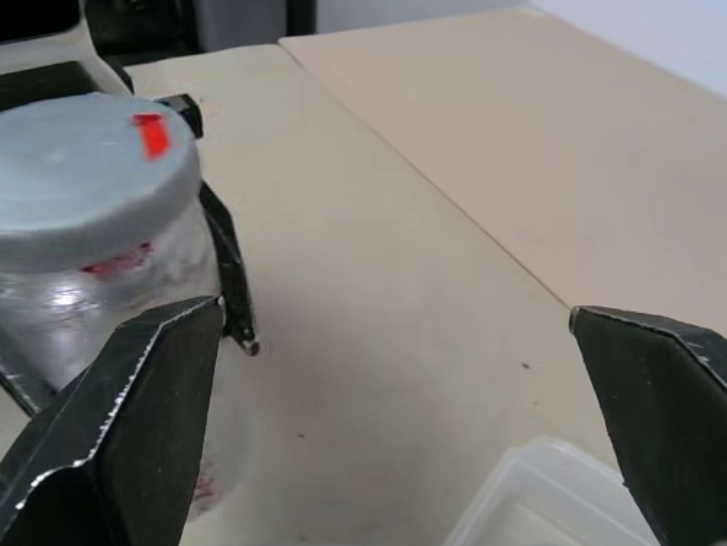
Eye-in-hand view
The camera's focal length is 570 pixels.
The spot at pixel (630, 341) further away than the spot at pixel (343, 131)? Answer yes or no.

no

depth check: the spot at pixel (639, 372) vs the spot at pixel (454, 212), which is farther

Seen from the camera, of the spot at pixel (639, 372) and the spot at pixel (454, 212) the further one is the spot at pixel (454, 212).

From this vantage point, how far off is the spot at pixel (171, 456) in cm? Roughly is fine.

The range from the camera to the spot at pixel (171, 456) is 8 centimetres.

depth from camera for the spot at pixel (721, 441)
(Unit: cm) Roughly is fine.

Judging by eye, the spot at pixel (721, 441) is 7 centimetres from the camera.

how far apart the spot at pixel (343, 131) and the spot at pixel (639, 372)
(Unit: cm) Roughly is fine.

From the spot at pixel (343, 131) to the spot at pixel (639, 372) it is 48 centimetres.

